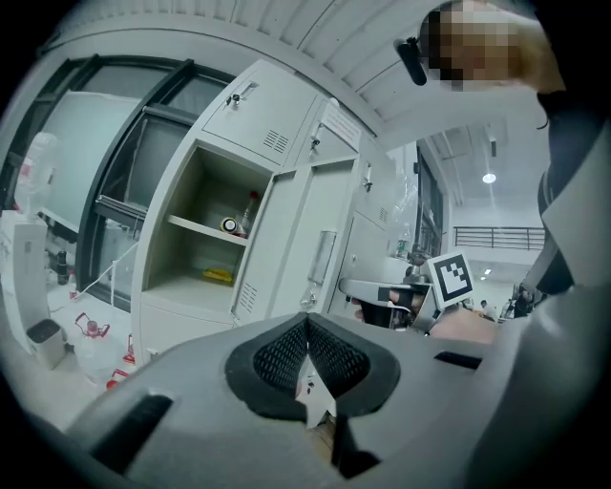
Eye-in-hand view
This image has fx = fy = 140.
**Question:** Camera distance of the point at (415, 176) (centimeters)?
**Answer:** 199.4 centimeters

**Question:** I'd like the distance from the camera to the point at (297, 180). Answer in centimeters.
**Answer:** 32.5 centimeters

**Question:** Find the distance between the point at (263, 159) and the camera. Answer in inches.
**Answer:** 14.8 inches

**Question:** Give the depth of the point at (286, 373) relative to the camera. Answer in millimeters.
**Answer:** 67 millimeters

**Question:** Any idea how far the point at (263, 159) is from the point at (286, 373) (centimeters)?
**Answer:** 45.9 centimeters

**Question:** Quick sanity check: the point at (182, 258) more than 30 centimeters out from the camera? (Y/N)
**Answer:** Y

